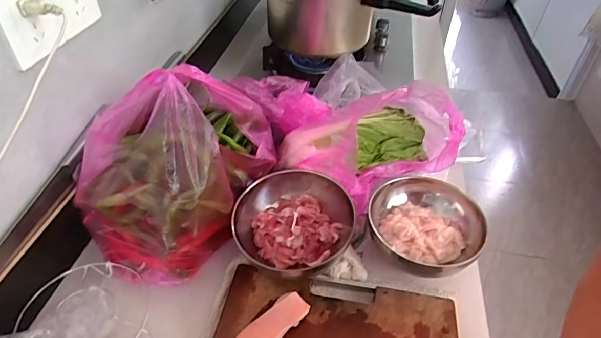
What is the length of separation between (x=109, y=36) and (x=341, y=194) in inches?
17.43

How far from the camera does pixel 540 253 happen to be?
1.501 meters

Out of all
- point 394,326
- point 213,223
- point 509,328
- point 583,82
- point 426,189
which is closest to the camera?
point 394,326

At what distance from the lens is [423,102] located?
0.720m

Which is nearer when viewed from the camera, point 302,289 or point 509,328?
point 302,289

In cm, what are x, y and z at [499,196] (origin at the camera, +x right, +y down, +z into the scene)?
(85.7, 12.0, 176.6)

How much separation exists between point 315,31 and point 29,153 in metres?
0.691

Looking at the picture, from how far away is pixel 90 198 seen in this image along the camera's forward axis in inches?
21.27

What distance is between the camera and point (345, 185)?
2.076 ft

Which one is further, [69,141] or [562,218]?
[562,218]

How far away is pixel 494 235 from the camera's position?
1545 millimetres

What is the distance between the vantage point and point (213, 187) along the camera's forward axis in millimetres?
543

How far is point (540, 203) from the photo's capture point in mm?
1716

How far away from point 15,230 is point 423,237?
54.1 cm

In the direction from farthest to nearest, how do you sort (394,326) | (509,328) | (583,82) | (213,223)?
(583,82)
(509,328)
(213,223)
(394,326)

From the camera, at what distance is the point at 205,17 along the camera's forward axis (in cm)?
106.1

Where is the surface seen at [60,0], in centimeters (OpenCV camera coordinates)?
(-31.2, -21.9, 53.3)

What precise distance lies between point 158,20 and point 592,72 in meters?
2.087

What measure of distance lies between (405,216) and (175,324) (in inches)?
14.33

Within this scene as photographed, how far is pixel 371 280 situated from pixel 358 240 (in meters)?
0.079

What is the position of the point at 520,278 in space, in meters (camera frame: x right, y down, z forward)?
(0.762, 0.378, 1.418)

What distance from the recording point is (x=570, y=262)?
1.474m

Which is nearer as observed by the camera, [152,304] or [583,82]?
[152,304]
